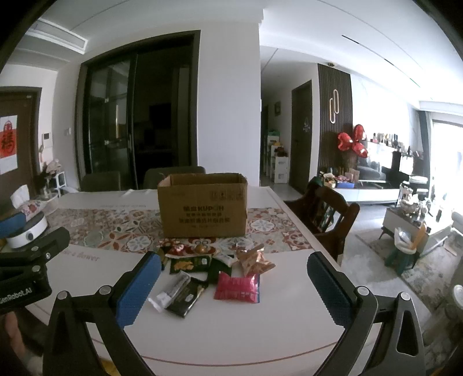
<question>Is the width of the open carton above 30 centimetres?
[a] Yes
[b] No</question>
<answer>b</answer>
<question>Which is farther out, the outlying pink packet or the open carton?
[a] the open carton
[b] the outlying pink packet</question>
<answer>a</answer>
